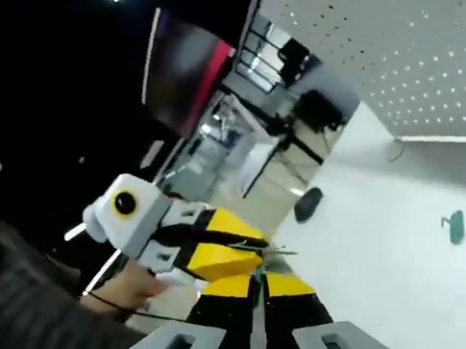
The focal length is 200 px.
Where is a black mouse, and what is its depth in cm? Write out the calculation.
Position in the image: (305, 209)
Edges: (297, 221), (316, 187)
Span in the image = √((316 - 297)² + (221 - 187)²) = 39 px
Real span ≈ 9.9 cm
Distance = focal length × real span / span in the image = 200 × 9.9 / 39 = 50.8 cm
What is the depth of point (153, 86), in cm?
76.9
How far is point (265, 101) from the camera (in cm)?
517.3
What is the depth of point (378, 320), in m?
0.187
